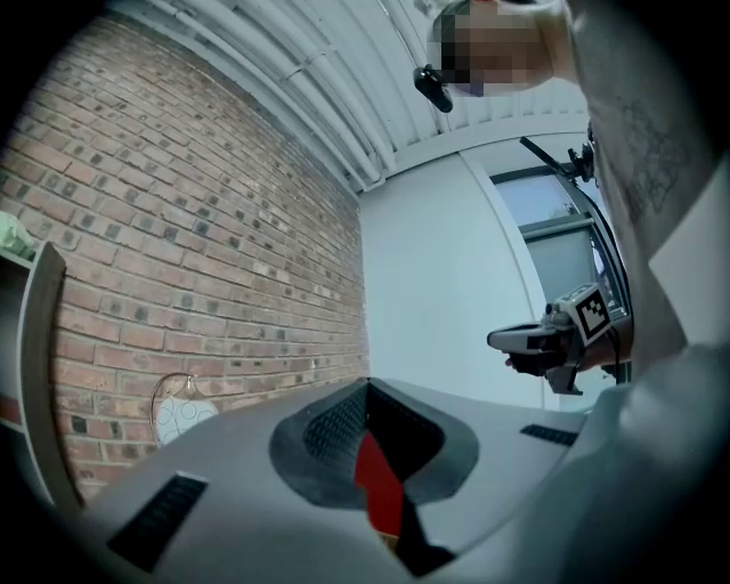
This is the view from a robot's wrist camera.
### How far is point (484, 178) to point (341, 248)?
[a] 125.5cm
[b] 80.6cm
[a] 125.5cm

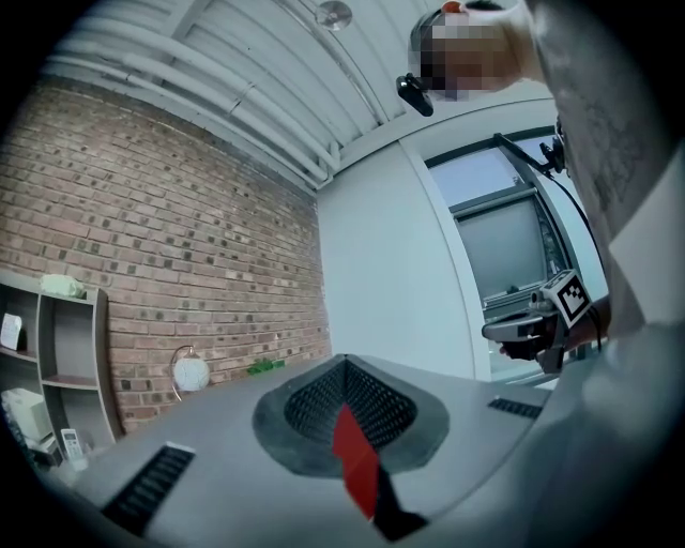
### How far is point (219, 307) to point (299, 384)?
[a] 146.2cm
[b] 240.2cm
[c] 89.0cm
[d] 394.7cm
[c] 89.0cm

